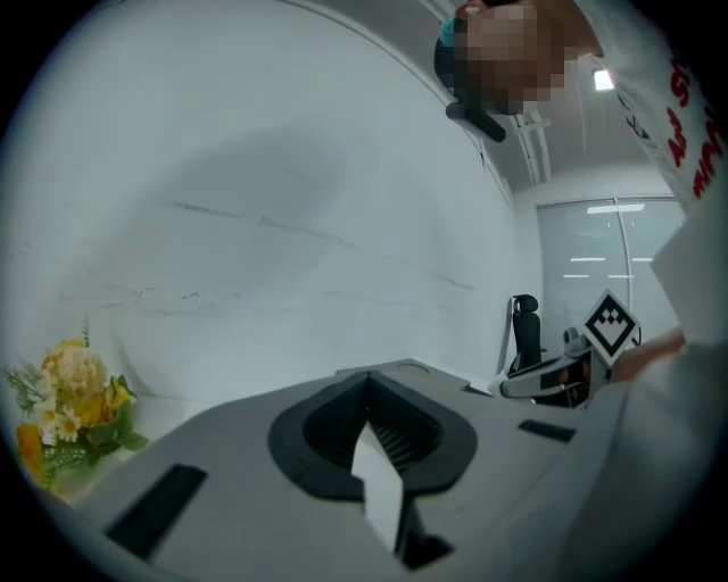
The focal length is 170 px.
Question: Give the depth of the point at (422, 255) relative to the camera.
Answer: 407mm

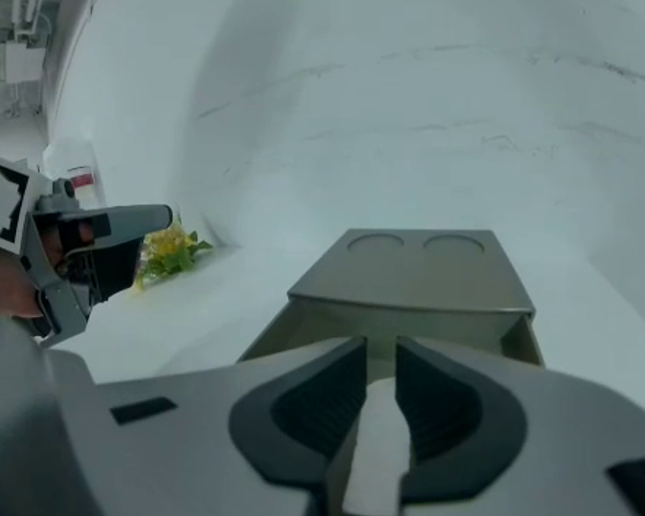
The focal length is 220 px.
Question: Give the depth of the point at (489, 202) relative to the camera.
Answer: 216mm

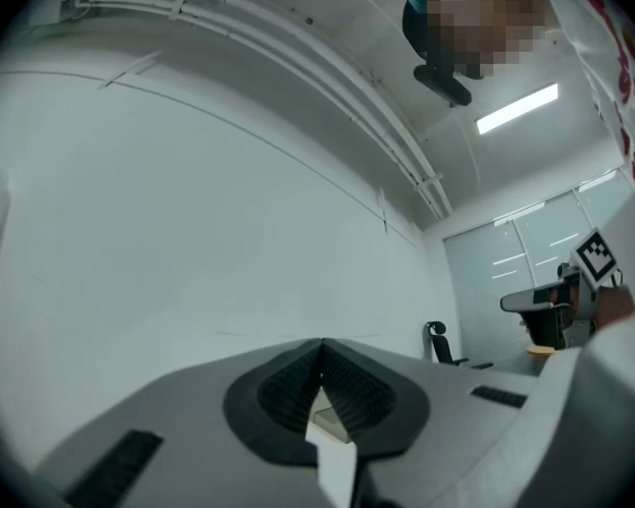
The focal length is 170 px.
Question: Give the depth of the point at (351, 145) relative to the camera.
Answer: 1599mm

